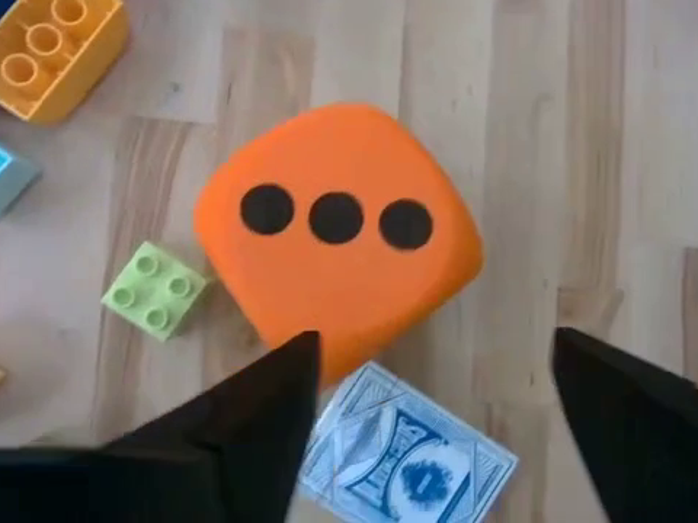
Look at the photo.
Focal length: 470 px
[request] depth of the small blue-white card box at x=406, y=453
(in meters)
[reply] roughly 0.222 m
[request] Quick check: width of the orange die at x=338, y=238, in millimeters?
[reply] roughly 76 mm
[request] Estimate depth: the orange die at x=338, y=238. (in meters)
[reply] roughly 0.144 m
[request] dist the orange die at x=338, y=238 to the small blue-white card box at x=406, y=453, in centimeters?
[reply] roughly 12.6 cm
